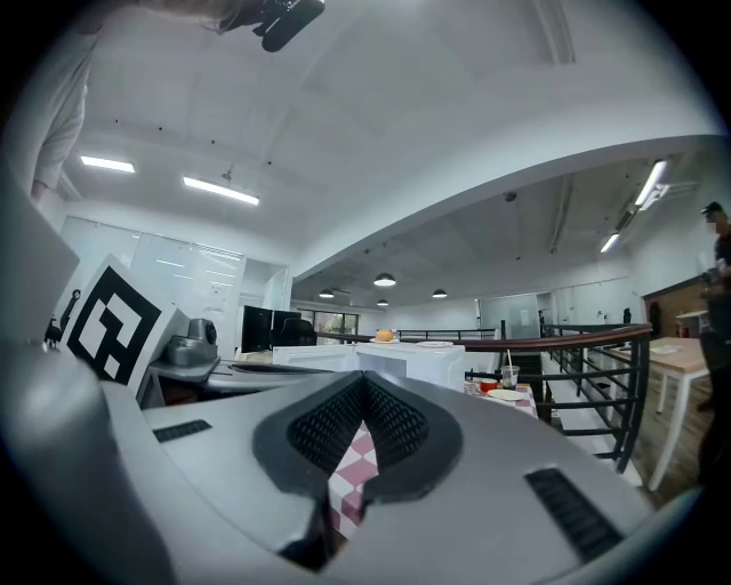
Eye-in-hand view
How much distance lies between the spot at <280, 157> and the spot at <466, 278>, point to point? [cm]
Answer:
564.3cm.
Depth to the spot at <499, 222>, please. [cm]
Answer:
291.1cm.
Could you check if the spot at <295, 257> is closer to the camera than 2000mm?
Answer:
No.
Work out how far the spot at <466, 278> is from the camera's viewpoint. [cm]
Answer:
498.1cm.
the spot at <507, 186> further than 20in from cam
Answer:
Yes.
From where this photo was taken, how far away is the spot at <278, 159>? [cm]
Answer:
232.2cm.
